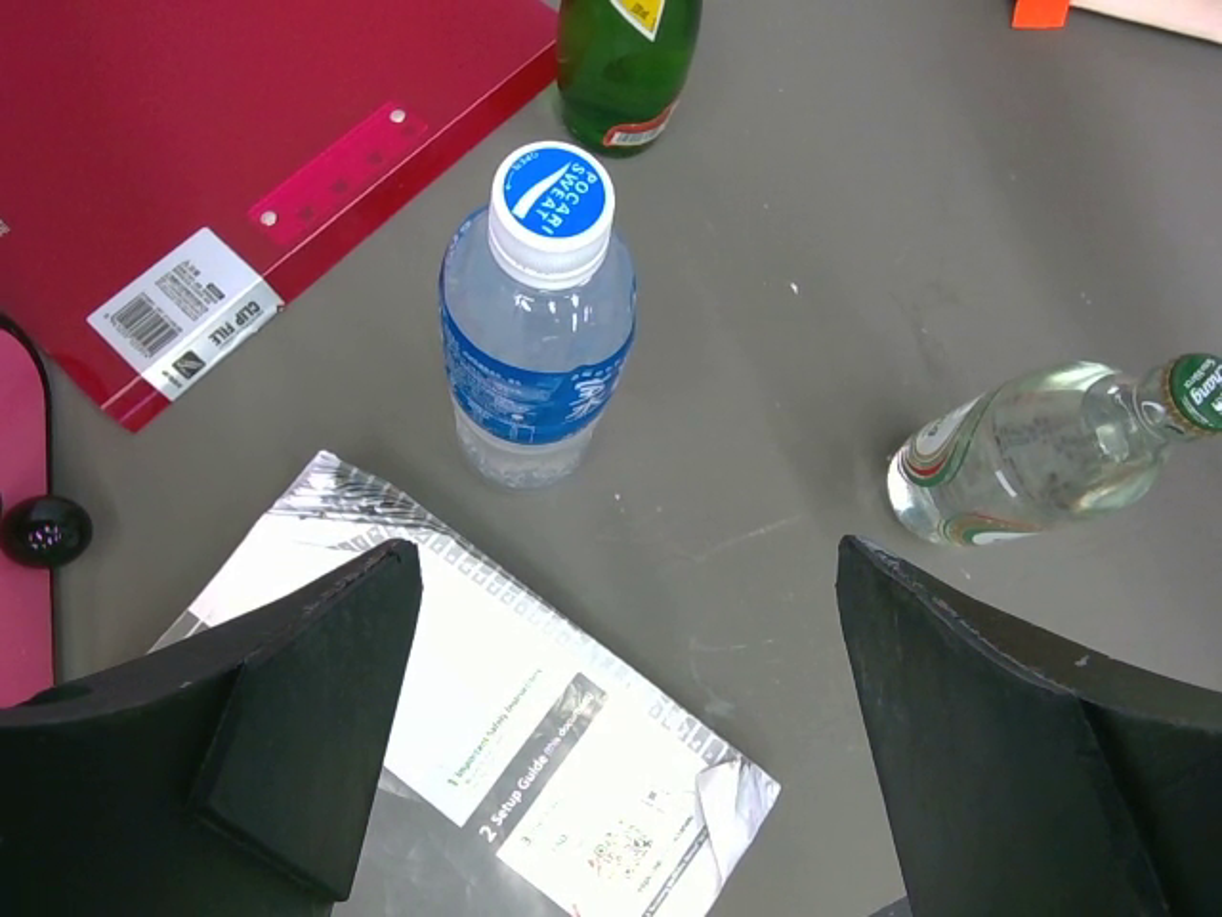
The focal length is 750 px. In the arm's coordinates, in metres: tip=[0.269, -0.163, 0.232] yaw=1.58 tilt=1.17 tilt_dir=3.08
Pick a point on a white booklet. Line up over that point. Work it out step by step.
White booklet: at (575, 774)
Where the gripper would land: (564, 626)
Offset right in the picture ~ 0.006 m
Offset up in the picture ~ -0.064 m
Picture right, in the arm's axes = (cos(yaw), sin(yaw)) = (cos(1.58), sin(1.58)) = (-0.009, 1.000)
Picture up, in the arm's axes = (-sin(yaw), cos(yaw)) = (-1.000, -0.009)
Move = offset right * picture right + offset up * picture up = 0.006 * (-0.009, 1.000) + (-0.064) * (-1.000, -0.009) = (0.064, 0.007) m
Target = tip + move = (0.269, -0.163) + (0.064, 0.007) = (0.333, -0.156) m
Distance to move = sqrt(0.064**2 + 0.007**2) = 0.064 m
Lined up to begin with (within 0.02 m)? 0.064 >= 0.02, so no
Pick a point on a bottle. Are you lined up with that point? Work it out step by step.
Bottle: at (1062, 447)
Where the gripper would land: (564, 626)
Offset right in the picture ~ 0.176 m
Offset up in the picture ~ 0.057 m
Picture right, in the arm's axes = (cos(yaw), sin(yaw)) = (cos(1.58), sin(1.58)) = (-0.009, 1.000)
Picture up, in the arm's axes = (-sin(yaw), cos(yaw)) = (-1.000, -0.009)
Move = offset right * picture right + offset up * picture up = 0.176 * (-0.009, 1.000) + 0.057 * (-1.000, -0.009) = (-0.059, 0.175) m
Target = tip + move = (0.269, -0.163) + (-0.059, 0.175) = (0.210, 0.012) m
Distance to move = sqrt((-0.059)**2 + 0.175**2) = 0.185 m
Lined up (within 0.02 m)? 0.185 >= 0.02, so no
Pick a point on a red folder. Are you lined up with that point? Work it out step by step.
Red folder: at (201, 153)
Where the gripper would land: (564, 626)
Offset right in the picture ~ -0.190 m
Offset up in the picture ~ 0.232 m
Picture right, in the arm's axes = (cos(yaw), sin(yaw)) = (cos(1.58), sin(1.58)) = (-0.009, 1.000)
Picture up, in the arm's axes = (-sin(yaw), cos(yaw)) = (-1.000, -0.009)
Move = offset right * picture right + offset up * picture up = -0.190 * (-0.009, 1.000) + 0.232 * (-1.000, -0.009) = (-0.230, -0.192) m
Target = tip + move = (0.269, -0.163) + (-0.230, -0.192) = (0.039, -0.355) m
Distance to move = sqrt((-0.230)**2 + (-0.192)**2) = 0.300 m
Lined up (within 0.02 m)? 0.300 >= 0.02, so no
